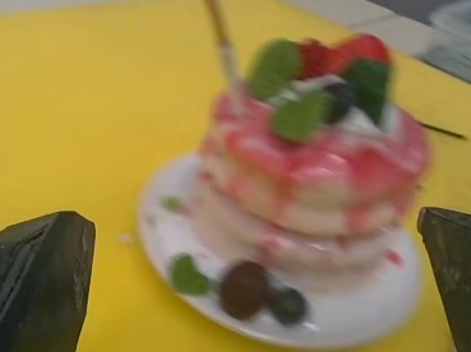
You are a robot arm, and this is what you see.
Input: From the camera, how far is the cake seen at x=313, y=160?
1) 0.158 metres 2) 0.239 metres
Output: 1) 0.158 metres
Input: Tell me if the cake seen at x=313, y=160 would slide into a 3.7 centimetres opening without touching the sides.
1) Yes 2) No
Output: 2) No
